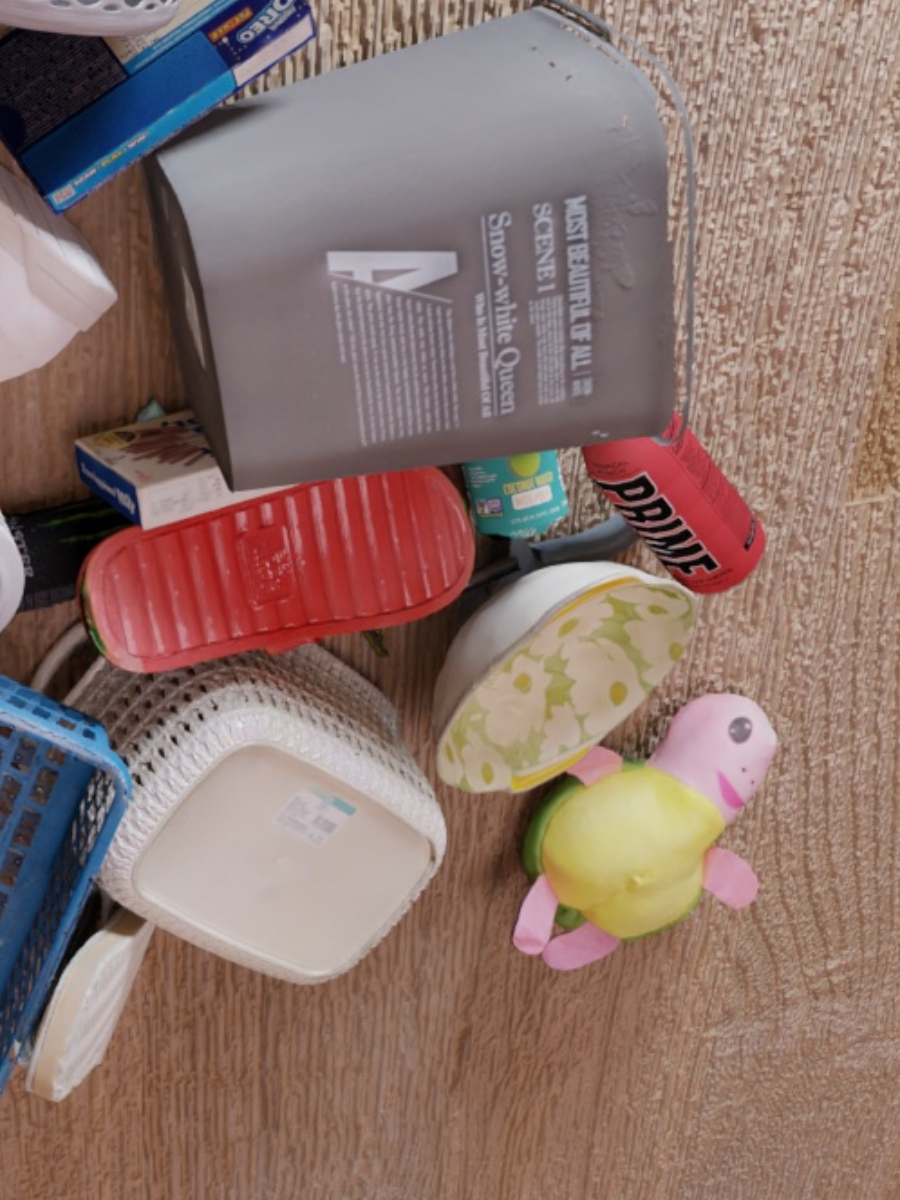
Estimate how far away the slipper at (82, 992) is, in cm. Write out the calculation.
Edges: (124, 907), (45, 1100)
Actual span across the line of sight ≈ 12.0 cm
Apparent span = √((124 − 45)² + (1100 − 907)²) = 209 px
Focal length ≈ 1660 px
Distance from the camera = focal length × actual span ÷ apparent span = 1660 × 12.0 ÷ 209 = 95.3 cm
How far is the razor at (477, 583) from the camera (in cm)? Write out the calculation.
Edges: (370, 647), (518, 556)
Actual span across the line of sight ≈ 10.6 cm
Apparent span = √((518 − 370)² + (647 − 556)²) = 174 px
Distance from the camera = focal length × actual span ÷ apparent span = 1660 × 10.6 ÷ 174 = 101.1 cm
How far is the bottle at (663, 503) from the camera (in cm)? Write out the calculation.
Edges: (619, 440), (731, 588)
Actual span across the line of sight ≈ 11.0 cm
Apparent span = √((731 − 619)² + (588 − 440)²) = 186 px
Distance from the camera = focal length × actual span ÷ apparent span = 1660 × 11.0 ÷ 186 = 98.2 cm
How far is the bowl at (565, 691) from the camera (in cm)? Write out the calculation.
Edges: (441, 782), (673, 581)
Actual span across the line of sight ≈ 19.0 cm
Apparent span = √((673 − 441)² + (782 − 581)²) = 307 px
Distance from the camera = focal length × actual span ÷ apparent span = 1660 × 19.0 ÷ 307 = 102.7 cm
